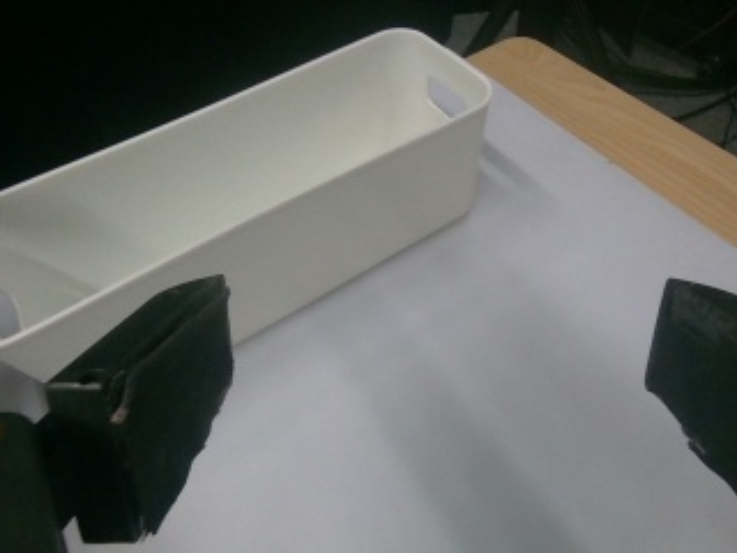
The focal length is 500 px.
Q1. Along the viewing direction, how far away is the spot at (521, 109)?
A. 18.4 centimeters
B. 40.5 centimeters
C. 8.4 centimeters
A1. B.

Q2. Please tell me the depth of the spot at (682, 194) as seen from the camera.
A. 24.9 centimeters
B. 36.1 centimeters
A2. B.

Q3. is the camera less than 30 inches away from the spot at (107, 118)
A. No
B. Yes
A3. A.

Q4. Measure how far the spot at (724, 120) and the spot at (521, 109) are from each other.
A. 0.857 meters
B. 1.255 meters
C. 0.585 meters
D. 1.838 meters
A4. B.

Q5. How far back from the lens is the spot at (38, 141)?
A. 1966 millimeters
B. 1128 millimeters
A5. B.

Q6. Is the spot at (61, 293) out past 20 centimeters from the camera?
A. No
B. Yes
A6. B.

